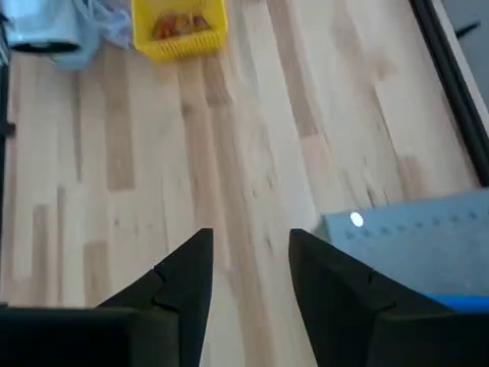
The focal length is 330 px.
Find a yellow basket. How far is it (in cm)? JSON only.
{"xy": [201, 42], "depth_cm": 53.8}
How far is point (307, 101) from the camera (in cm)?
52.2
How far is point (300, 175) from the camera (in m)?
0.491
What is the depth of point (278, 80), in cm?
54.0
